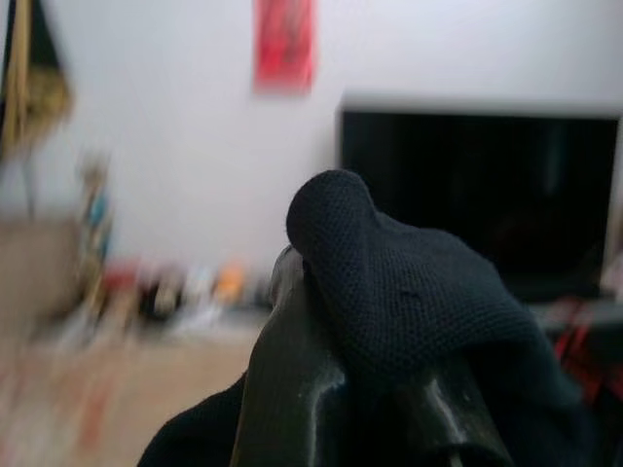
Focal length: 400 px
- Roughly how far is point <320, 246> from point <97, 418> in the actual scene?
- 0.582 meters
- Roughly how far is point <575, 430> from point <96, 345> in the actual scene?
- 0.884 meters
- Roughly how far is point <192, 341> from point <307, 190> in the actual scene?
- 0.791 meters
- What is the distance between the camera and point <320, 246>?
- 0.065 meters
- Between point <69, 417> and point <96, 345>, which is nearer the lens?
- point <69, 417>
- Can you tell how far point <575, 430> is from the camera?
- 0.076 meters
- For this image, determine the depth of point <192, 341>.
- 0.792 meters
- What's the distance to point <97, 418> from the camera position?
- 0.512 meters
